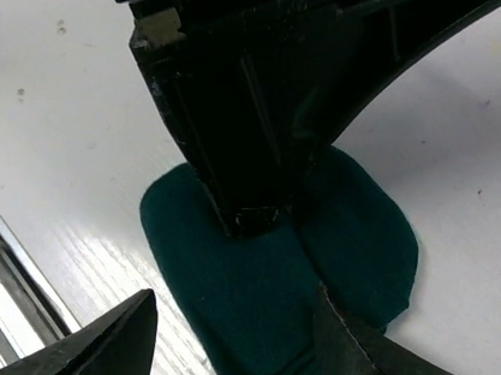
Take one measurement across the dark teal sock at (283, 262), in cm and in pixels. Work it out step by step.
Actual size ≈ 8.8 cm
Edge pixels: (185, 315), (393, 204)
Size in the image = √((393 - 185)² + (315 - 204)²) = 236 px
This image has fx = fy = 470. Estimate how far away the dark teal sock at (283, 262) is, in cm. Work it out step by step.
Depth = focal length · actual size / size in the image = 470 · 8.8 / 236 = 17.5 cm
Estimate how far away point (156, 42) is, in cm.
9.8
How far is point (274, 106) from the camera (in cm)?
13.3
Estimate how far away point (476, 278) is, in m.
0.173
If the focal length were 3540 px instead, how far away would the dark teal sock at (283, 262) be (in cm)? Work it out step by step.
Depth = focal length · actual size / size in the image = 3540 · 8.8 / 236 = 132.0 cm
